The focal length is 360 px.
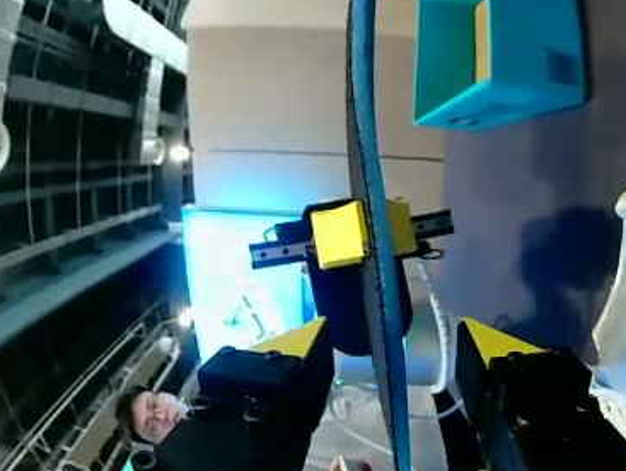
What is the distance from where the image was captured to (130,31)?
4230mm

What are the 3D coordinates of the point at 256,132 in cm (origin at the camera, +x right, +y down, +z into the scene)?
(-32.0, -54.6, 188.8)

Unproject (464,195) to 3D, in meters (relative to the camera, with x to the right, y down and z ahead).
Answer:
(0.341, -0.088, 0.756)

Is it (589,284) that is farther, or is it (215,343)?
(215,343)

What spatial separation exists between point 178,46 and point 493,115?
20.949 feet

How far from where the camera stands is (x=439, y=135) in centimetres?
183.2

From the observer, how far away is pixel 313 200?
2.092 meters

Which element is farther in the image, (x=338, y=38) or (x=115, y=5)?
(x=115, y=5)

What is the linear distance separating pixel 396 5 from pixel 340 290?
1770 millimetres

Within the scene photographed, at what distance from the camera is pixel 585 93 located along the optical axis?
317 millimetres

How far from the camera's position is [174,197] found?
6991 millimetres

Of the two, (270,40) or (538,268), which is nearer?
(538,268)

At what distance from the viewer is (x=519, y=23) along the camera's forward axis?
30.6 cm

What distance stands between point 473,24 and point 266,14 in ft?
3.956

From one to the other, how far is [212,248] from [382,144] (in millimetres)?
1073

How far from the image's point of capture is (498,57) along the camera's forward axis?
31.5 cm

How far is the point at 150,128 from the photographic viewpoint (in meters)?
6.065
